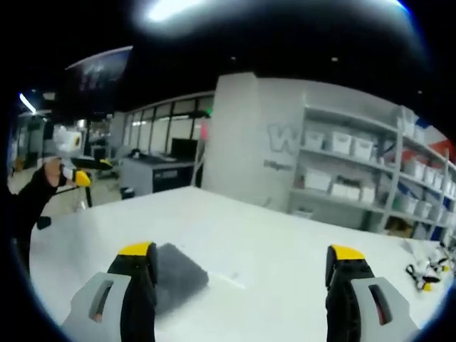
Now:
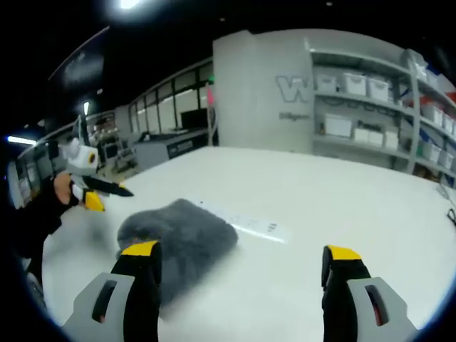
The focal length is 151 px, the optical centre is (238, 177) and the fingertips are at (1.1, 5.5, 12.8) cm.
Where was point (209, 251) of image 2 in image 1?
[182, 289]
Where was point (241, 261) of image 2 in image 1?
[208, 300]
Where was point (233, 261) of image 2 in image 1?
[201, 300]
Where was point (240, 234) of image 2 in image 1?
[209, 278]
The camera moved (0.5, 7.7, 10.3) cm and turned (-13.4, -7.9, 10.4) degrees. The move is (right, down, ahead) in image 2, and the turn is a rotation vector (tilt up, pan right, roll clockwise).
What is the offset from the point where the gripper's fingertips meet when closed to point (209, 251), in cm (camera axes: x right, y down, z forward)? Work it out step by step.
Same point in image 1: (182, 289)
Lens distortion: too large to triangulate
Depth by eye ≈ 19.3 cm
Right of the camera ≈ -4.1 cm
Down from the camera ≈ 10.5 cm
Offset = (right, down, depth) - fingertips = (-4.1, 10.5, 19.3) - (1.1, 5.5, 12.8) = (-5.2, 5.0, 6.5) cm
Between the fingers? no
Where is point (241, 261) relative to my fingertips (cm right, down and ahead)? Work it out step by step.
Same point in image 1: (208, 300)
Lens distortion: too large to triangulate
Depth by eye ≈ 22.3 cm
Right of the camera ≈ 0.6 cm
Down from the camera ≈ 13.9 cm
Offset = (right, down, depth) - fingertips = (0.6, 13.9, 22.3) - (1.1, 5.5, 12.8) = (-0.5, 8.4, 9.5) cm
Between the fingers? no
